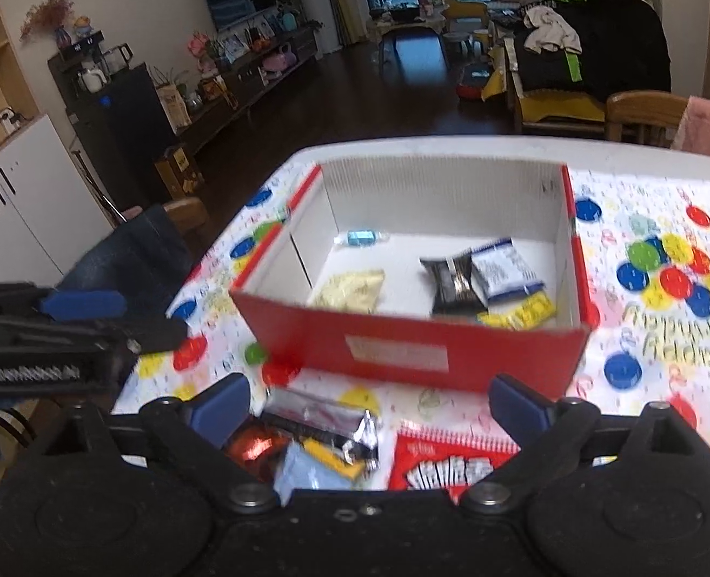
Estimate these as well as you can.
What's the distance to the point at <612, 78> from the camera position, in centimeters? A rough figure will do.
It's roughly 142cm from the lens.
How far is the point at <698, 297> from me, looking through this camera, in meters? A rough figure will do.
About 0.32m from the camera.
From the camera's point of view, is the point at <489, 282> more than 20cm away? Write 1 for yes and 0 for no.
1
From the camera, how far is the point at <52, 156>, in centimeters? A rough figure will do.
Estimated at 147cm.
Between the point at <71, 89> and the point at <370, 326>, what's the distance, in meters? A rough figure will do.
My estimate is 2.48m.
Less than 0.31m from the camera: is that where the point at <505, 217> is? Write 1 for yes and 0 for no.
0
